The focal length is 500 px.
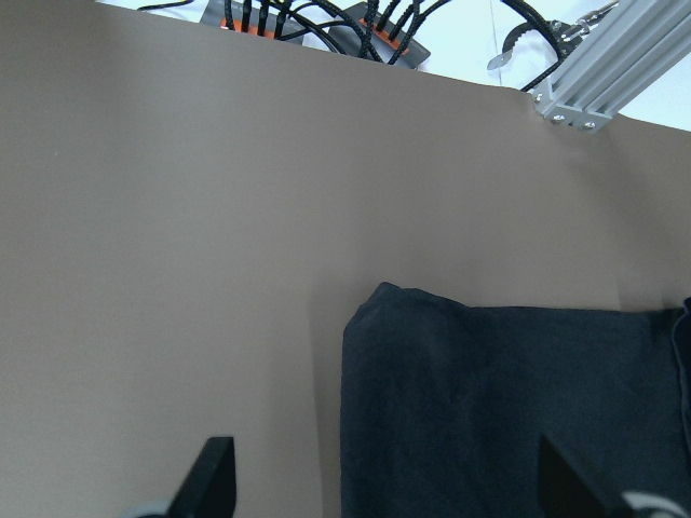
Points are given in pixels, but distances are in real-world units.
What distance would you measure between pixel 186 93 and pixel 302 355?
224 millimetres

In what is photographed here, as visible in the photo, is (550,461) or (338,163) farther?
(338,163)

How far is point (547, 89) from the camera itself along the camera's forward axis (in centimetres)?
47.2

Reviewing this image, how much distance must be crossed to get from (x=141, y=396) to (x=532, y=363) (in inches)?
10.58

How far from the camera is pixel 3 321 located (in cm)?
29.1

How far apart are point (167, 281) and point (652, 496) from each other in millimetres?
364

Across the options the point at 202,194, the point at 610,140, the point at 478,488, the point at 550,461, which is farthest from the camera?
the point at 610,140

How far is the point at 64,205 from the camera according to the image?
330 millimetres

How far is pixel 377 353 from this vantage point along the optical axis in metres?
0.335

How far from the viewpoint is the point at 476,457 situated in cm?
32.7

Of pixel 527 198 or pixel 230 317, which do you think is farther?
pixel 527 198

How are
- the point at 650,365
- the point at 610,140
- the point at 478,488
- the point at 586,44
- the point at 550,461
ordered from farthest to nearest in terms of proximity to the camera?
the point at 610,140 → the point at 586,44 → the point at 650,365 → the point at 478,488 → the point at 550,461

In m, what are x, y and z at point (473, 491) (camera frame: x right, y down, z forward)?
(0.080, 0.145, 0.316)

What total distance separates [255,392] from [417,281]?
0.145m

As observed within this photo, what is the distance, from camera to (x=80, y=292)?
1.013 feet

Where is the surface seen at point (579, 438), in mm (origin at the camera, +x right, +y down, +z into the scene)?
(164, 125, 353)

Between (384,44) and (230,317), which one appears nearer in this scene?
(230,317)

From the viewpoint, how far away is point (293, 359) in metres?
0.326

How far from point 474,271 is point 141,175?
0.258 m

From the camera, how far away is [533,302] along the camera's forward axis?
39.9 centimetres

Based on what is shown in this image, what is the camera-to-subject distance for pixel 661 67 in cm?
41.2

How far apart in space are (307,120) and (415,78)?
12.1 cm

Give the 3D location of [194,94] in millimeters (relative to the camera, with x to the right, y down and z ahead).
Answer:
(-118, -130, 393)
